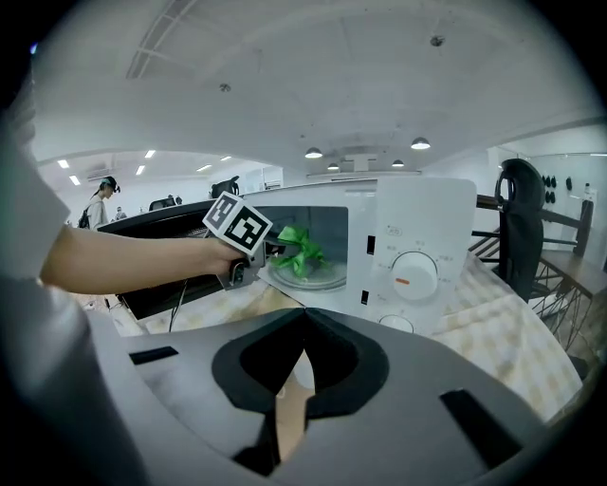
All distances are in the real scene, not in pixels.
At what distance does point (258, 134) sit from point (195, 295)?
417.0 cm

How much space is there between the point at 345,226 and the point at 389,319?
0.373 meters

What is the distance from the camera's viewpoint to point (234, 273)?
0.817 ft

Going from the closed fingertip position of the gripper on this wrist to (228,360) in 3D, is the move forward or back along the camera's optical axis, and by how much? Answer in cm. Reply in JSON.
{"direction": "back", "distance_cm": 6.2}

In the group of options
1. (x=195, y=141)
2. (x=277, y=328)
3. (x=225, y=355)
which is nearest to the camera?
(x=225, y=355)

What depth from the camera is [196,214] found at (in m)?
0.295

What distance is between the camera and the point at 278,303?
323mm

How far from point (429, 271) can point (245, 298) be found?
37.7 cm

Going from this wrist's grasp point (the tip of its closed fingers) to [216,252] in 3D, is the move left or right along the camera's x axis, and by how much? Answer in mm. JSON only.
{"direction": "left", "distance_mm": 133}

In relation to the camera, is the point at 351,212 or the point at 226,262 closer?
the point at 351,212

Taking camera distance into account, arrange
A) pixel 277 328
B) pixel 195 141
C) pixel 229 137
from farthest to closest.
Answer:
pixel 229 137
pixel 195 141
pixel 277 328

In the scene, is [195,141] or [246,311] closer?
[246,311]

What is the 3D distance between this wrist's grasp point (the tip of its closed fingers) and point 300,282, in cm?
23.9

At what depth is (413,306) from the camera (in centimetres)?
11.5

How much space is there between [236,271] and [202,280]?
0.639 feet

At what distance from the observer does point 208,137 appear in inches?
97.91

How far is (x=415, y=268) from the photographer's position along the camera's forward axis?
95 mm

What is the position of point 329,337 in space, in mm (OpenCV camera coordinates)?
(15, 57, 73)

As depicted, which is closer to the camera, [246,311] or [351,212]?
[351,212]

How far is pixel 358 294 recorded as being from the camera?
20.1cm

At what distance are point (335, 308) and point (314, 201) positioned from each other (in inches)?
7.74

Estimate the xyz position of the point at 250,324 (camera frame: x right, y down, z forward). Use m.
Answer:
(-0.031, 0.050, 0.074)

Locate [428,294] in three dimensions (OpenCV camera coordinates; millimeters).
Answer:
(101, 46, 91)

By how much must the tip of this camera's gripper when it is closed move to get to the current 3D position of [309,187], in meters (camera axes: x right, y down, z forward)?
(0.015, -0.127, 0.096)

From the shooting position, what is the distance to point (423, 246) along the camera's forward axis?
0.100 m

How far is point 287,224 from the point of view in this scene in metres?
0.521

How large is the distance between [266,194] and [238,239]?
0.118m
